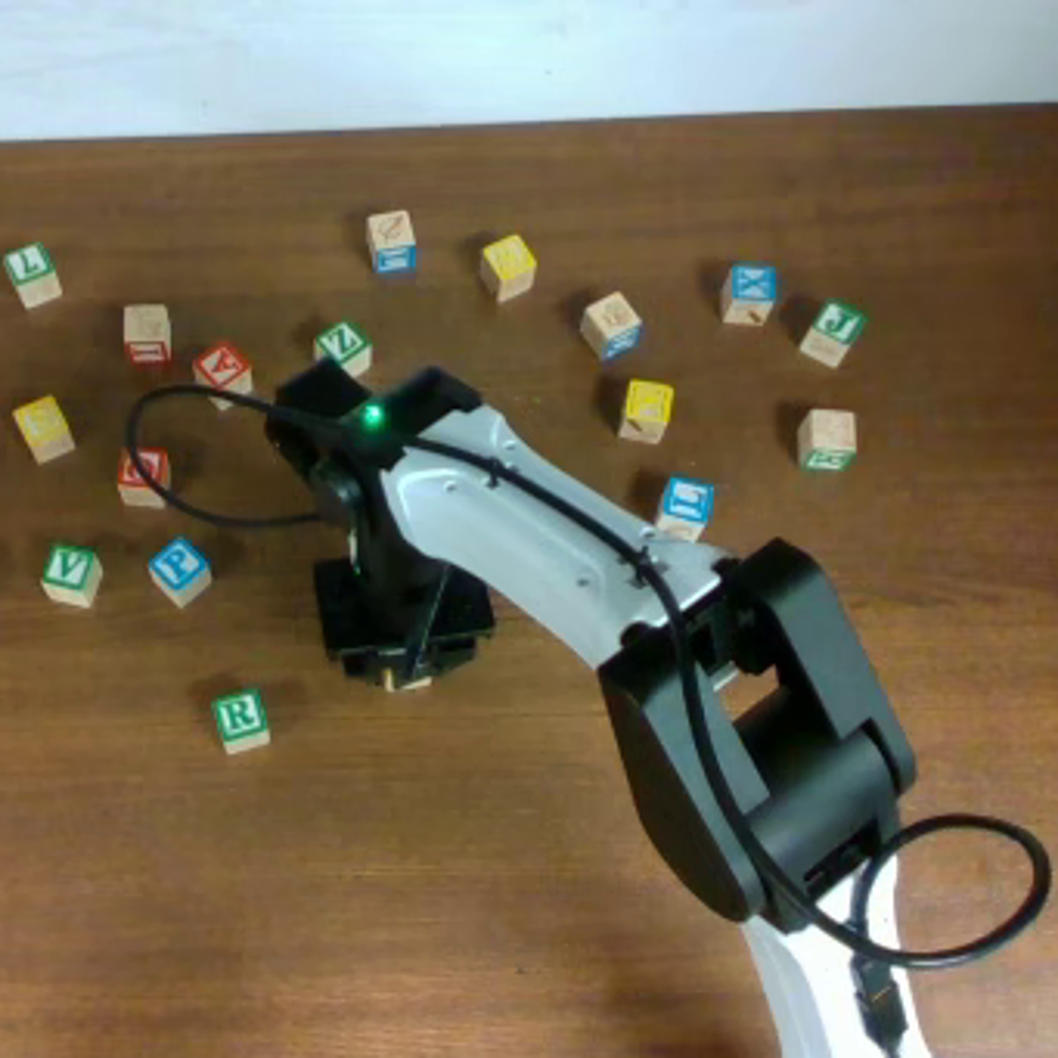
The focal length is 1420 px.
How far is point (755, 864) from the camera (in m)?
0.526
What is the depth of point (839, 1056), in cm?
61.6
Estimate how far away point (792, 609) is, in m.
0.522
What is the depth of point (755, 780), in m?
0.523
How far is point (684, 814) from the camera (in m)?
0.534
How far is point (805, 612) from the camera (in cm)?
52.4
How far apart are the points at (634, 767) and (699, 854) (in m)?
0.041
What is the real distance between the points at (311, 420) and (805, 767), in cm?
33.0
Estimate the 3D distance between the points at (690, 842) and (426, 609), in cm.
28.0
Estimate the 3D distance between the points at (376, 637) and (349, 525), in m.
0.146
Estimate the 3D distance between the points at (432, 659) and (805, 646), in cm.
33.7
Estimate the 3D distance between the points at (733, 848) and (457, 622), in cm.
32.7
